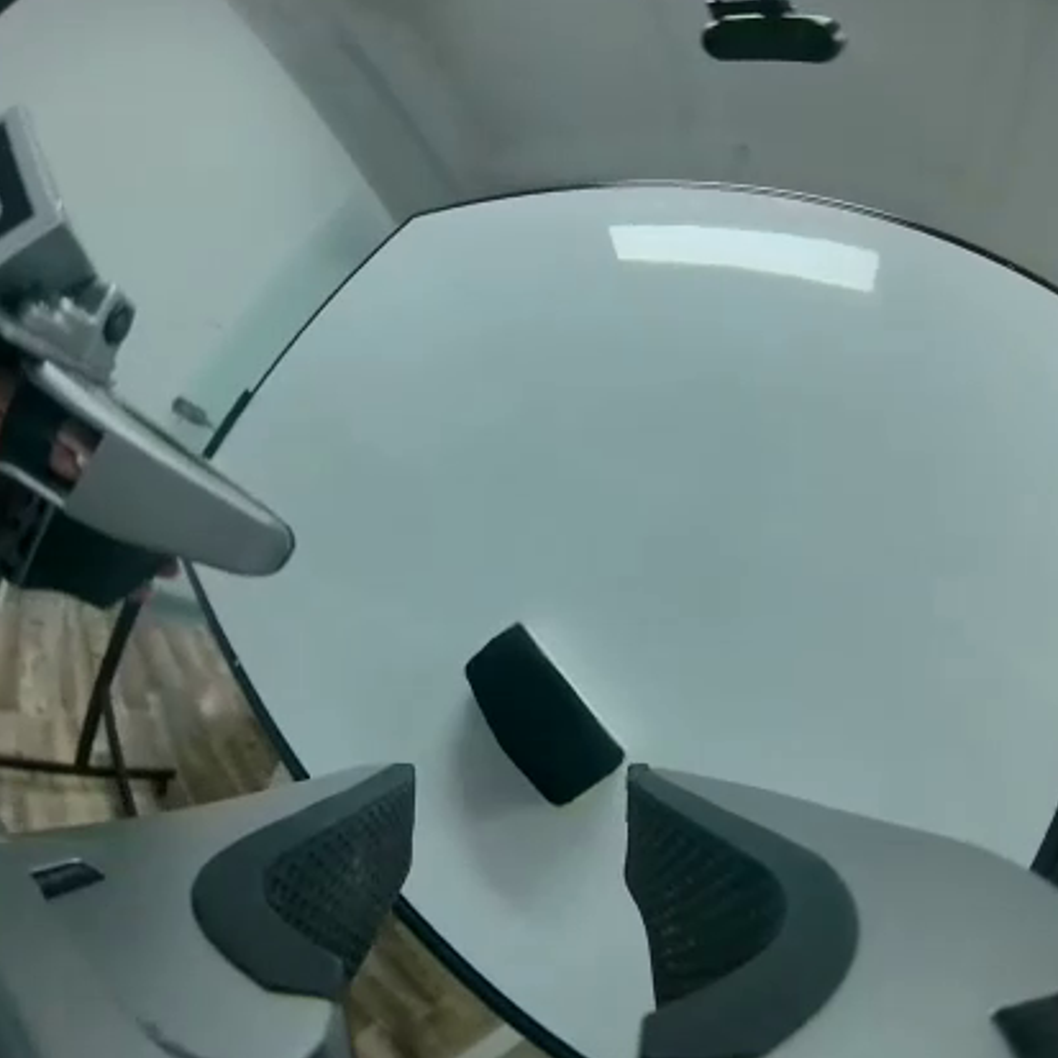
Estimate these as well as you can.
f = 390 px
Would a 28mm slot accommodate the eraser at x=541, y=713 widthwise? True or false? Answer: false
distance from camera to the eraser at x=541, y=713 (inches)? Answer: 8.5in
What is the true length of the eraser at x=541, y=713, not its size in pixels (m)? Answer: 0.104m
